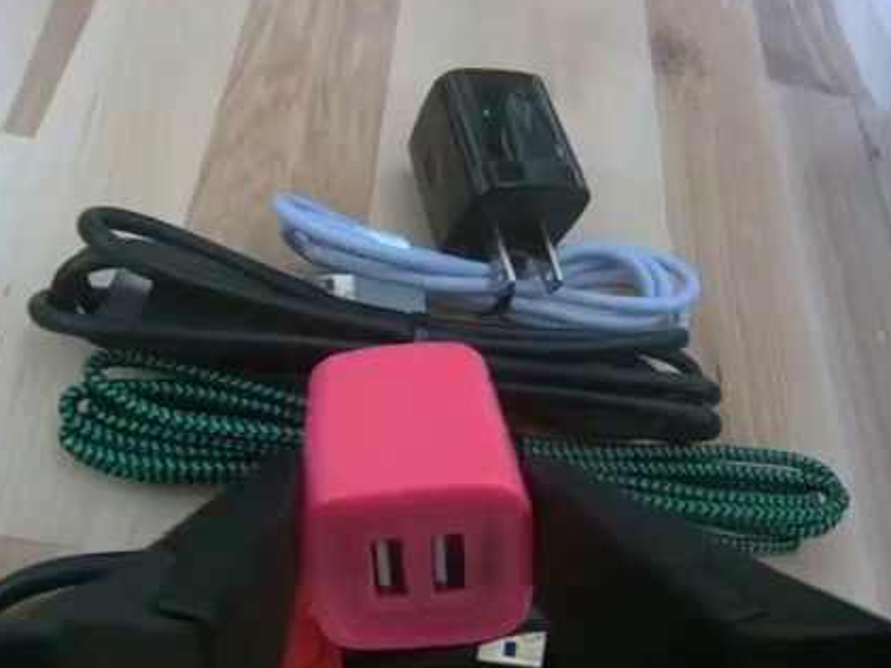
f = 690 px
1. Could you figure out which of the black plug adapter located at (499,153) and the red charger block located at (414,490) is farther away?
The black plug adapter
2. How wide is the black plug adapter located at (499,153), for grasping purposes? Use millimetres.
Around 49 millimetres
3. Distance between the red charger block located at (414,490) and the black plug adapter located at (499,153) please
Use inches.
Around 3.9 inches
